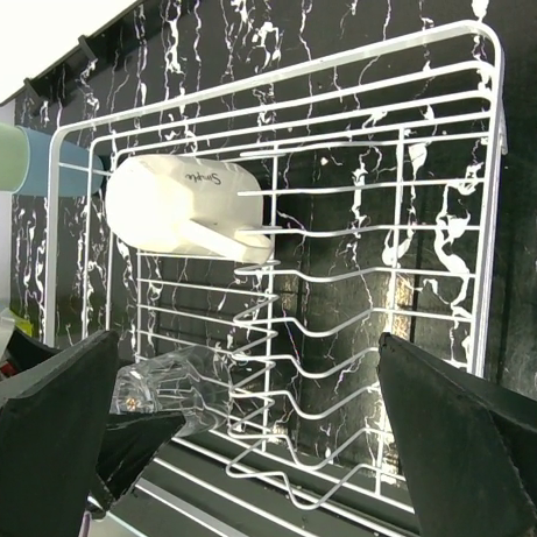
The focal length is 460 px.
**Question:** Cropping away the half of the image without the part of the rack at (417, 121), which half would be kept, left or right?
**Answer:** right

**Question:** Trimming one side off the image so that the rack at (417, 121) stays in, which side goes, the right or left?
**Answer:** left

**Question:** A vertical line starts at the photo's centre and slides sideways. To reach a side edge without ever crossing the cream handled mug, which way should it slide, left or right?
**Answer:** right

